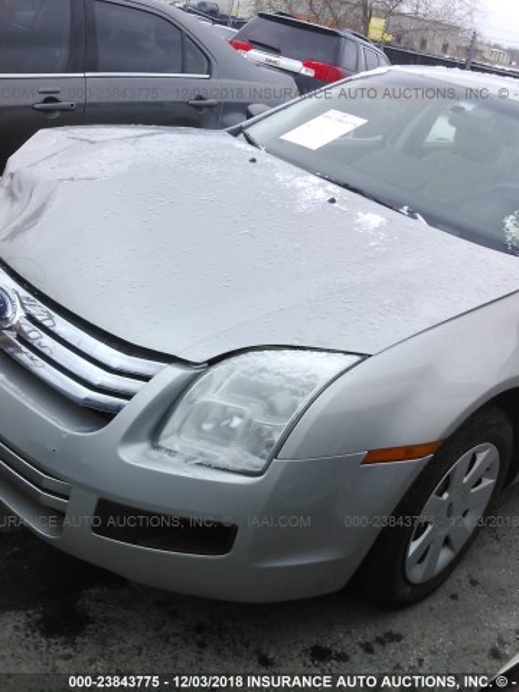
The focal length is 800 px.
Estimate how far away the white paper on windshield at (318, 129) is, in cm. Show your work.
Endpoints: (280, 136), (366, 119)
Real span: about 37.1 cm
Apparent span = sqrt((366 - 280)^2 + (136 - 119)^2) = 88 px
Depth = focal length * real span / apparent span = 800 * 37.1 / 88 = 337.3 cm
